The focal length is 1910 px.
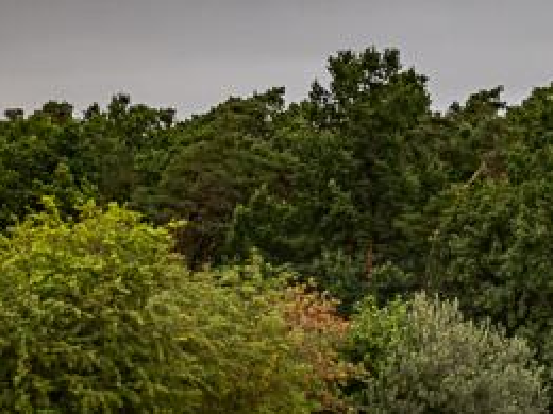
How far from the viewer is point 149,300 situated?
46.1m

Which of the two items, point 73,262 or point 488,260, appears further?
point 488,260

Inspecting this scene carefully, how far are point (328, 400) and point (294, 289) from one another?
5.10m

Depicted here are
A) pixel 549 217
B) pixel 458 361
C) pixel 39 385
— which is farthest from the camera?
pixel 549 217

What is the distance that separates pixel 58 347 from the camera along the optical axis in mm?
44019

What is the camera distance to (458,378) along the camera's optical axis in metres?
52.0

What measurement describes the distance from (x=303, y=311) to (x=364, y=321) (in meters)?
2.59

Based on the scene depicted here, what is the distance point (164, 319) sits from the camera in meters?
46.0

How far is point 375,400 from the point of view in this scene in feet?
173

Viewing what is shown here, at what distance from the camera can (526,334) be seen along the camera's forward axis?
7434 cm

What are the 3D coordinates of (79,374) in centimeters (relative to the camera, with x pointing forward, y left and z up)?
(4489, 459, -393)

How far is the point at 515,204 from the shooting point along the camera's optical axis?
254 ft

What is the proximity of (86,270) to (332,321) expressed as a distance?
10722 millimetres

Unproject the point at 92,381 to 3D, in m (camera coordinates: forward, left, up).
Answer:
(44.53, 4.26, -4.05)

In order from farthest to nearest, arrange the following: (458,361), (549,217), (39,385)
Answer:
1. (549,217)
2. (458,361)
3. (39,385)

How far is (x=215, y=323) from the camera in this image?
47998mm

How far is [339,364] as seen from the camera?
5223 centimetres

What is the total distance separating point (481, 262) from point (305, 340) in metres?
27.6

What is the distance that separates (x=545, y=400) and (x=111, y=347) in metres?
15.8

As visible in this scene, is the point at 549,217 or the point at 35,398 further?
the point at 549,217

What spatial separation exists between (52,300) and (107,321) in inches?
60.7

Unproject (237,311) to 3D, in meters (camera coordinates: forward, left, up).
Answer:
(50.11, 1.03, -2.73)

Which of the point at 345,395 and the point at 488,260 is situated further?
the point at 488,260
